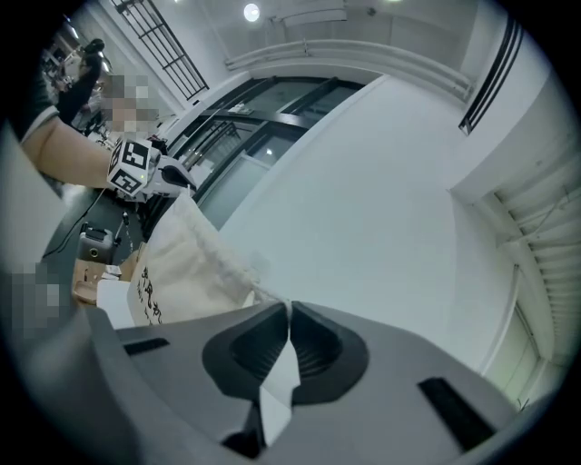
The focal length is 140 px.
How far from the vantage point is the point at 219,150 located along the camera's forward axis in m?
1.768

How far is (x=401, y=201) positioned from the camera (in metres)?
0.689

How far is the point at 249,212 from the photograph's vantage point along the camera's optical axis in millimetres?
876

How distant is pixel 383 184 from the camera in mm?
738

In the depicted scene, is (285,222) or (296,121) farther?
(296,121)

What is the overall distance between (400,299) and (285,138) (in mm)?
2059

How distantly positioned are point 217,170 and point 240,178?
1.161 feet

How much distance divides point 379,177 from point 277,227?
0.729 metres

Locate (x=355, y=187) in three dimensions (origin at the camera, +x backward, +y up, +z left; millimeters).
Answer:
(-772, 286, -386)

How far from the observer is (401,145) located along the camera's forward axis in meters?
0.786

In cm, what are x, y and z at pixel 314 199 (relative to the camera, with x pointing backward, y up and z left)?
(-80.6, 21.0, -13.4)

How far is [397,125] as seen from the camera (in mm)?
847

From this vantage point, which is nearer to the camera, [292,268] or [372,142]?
[292,268]

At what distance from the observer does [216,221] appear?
1.377m

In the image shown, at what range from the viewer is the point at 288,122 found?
146.0cm

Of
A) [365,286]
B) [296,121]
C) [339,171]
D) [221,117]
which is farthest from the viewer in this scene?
[221,117]

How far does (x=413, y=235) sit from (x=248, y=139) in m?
2.024
